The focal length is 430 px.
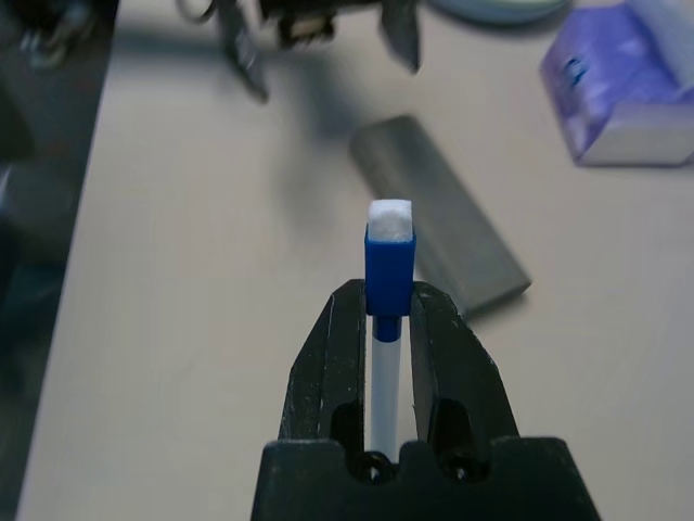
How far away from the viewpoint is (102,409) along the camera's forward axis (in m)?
0.228

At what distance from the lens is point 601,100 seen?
0.317 metres

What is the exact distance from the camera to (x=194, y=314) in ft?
0.848

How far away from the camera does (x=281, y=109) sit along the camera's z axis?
1.145 feet

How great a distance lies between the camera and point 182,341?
9.83 inches

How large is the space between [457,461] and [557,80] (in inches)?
15.18

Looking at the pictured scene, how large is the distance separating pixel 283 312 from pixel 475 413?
0.197 meters

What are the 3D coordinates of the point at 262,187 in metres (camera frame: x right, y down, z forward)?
(-0.057, -0.051, 0.309)

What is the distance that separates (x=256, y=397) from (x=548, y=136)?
312 millimetres

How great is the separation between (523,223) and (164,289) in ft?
0.827

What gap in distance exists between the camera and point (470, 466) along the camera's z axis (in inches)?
2.58

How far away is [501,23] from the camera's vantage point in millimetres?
435

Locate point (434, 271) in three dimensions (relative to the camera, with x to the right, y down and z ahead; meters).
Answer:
(0.058, 0.008, 0.270)

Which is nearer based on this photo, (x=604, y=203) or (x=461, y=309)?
(x=461, y=309)

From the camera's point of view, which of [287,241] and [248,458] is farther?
[287,241]

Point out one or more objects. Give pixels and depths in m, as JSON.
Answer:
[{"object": "blue cap", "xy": [388, 284], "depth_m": 0.122}]

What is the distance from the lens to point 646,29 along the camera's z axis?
32.5 centimetres

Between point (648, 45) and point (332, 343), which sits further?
point (648, 45)
